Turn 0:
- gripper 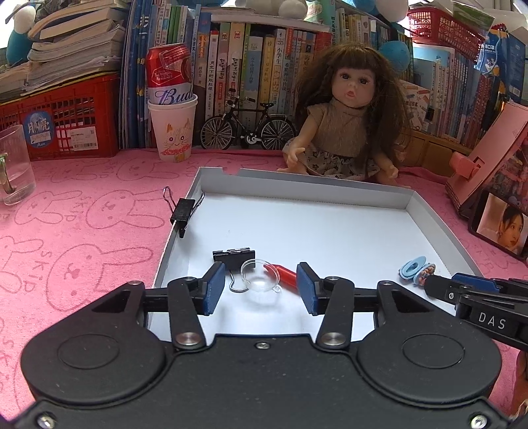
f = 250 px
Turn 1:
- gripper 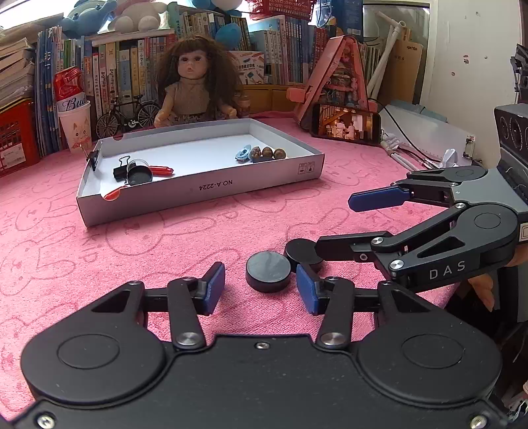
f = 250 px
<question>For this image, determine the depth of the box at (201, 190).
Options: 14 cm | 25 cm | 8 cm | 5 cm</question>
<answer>25 cm</answer>
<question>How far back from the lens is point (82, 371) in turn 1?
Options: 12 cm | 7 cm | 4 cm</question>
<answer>4 cm</answer>
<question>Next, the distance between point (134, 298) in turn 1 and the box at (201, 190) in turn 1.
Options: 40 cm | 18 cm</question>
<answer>18 cm</answer>
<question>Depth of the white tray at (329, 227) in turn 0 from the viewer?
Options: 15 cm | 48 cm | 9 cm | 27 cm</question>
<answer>27 cm</answer>
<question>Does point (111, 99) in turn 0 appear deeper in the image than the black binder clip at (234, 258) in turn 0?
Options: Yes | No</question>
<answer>Yes</answer>
